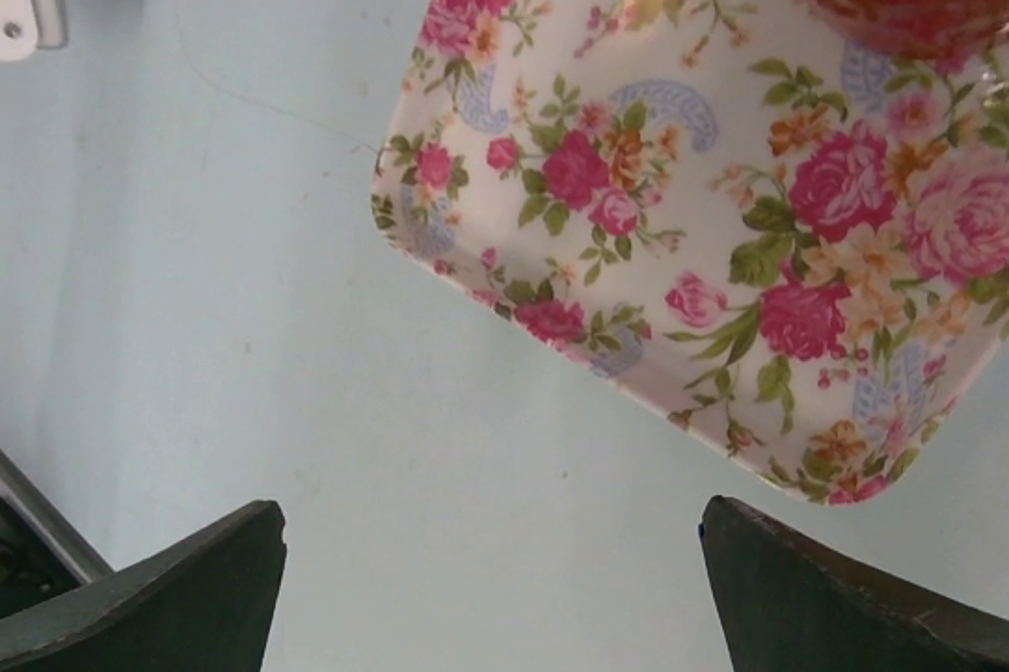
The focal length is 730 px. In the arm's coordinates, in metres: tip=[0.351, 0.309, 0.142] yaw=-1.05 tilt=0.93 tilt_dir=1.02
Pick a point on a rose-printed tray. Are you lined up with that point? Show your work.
Rose-printed tray: pixel (639, 257)
Spot straight below the gripper: (686, 443)
Error right in the picture ≈ -0.015 m
Error up in the picture ≈ 0.063 m
Picture right, in the arm's axes = (cos(yaw), sin(yaw)) = (cos(-1.05), sin(-1.05)) = (0.498, -0.867)
Picture up, in the arm's axes = (-sin(yaw), cos(yaw)) = (0.867, 0.498)
Move = error right * picture right + error up * picture up = -0.015 * (0.498, -0.867) + 0.063 * (0.867, 0.498) = (0.047, 0.044) m
Goal = tip + move = (0.351, 0.309) + (0.047, 0.044) = (0.398, 0.353) m
Distance to move = sqrt(0.047^2 + 0.044^2) = 0.064 m
Lined up (within 0.02 m)? 0.064 >= 0.02, so no
